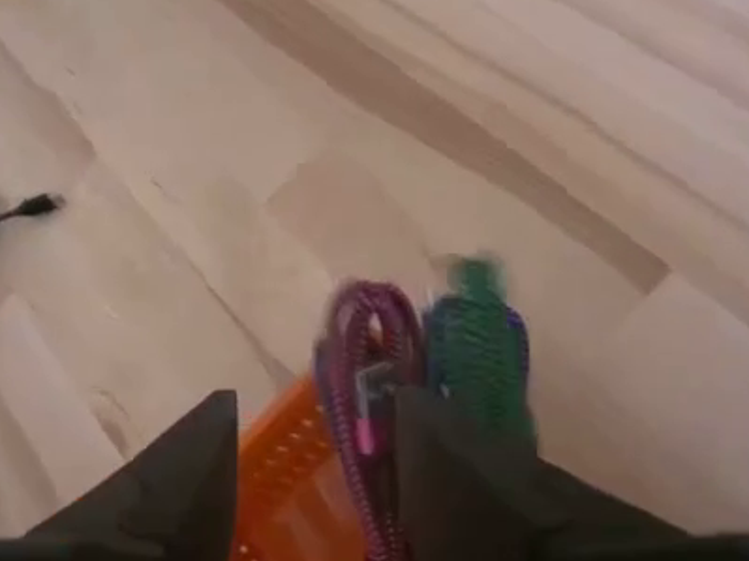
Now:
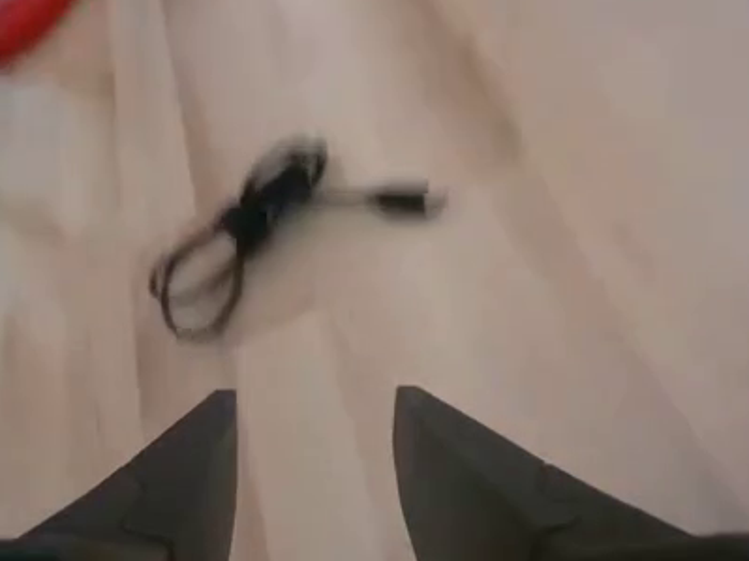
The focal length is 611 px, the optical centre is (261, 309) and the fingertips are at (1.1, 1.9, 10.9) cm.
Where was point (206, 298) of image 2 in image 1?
out of view
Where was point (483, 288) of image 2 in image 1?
[99, 241]
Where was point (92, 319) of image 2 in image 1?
out of view
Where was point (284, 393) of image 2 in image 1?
[11, 349]
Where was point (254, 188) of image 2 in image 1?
out of view
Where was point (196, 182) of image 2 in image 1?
out of view
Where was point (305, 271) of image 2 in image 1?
out of view
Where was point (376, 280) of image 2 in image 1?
[41, 259]
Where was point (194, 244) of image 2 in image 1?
out of view
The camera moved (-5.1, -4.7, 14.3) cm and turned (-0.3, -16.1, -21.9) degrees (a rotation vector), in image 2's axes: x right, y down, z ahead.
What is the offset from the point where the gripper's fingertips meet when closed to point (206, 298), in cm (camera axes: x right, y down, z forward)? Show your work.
Match in image 1: out of view, so can't triangulate
Depth ~ 27.7 cm
Right of the camera = (x - centre x) * depth / focal length = (206 - 261) * 27.7 / 611 = -2.5 cm
Down from the camera = (y - centre y) * depth / focal length = (298 - 309) * 27.7 / 611 = -0.5 cm
Offset = (right, down, depth) - fingertips = (-2.5, -0.5, 27.7) - (1.1, 1.9, 10.9) = (-3.6, -2.4, 16.8) cm
Between the fingers? no
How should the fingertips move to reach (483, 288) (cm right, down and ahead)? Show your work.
Match in image 1: (99, 241)
Lens distortion: small
With the camera's turn undone = (99, 241) rotated by (0.3, 16.1, 21.9) degrees = (307, 218)
Parallax in x = 307 - 483 = -176 px
Pixels from centre = 307 - 261 = 46 px
Depth = (focal length * move right - pixels from centre * move ahead) / parallax = (611 * (-5.1) - 46 * 14.3) / (-176) = (-3116.1 - 657.8) / (-176) = -3773.9 / (-176) = 21.4 cm
Right of the camera = (x - centre x) * depth / focal length = (483 - 261) * 21.4 / 611 = 7.8 cm
Down from the camera = (y - centre y) * depth / focal length = (288 - 309) * 21.4 / 611 = -0.7 cm
Offset = (right, down, depth) - fingertips = (7.8, -0.7, 21.4) - (1.1, 1.9, 10.9) = (6.7, -2.6, 10.5) cm
Between the fingers? no
